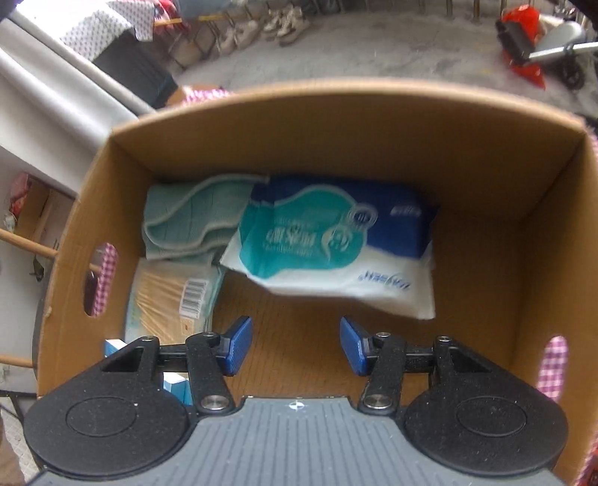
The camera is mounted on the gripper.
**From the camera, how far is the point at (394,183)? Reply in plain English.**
The camera is 175 mm from the point at (394,183).

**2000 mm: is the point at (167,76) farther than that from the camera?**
No

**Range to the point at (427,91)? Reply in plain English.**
Roughly 102 mm from the viewpoint.

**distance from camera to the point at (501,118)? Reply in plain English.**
Its depth is about 93 mm.

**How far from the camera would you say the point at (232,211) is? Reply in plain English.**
About 207 mm.

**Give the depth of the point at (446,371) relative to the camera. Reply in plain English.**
That's 73 mm.

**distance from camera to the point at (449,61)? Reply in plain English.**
That's 748 mm.

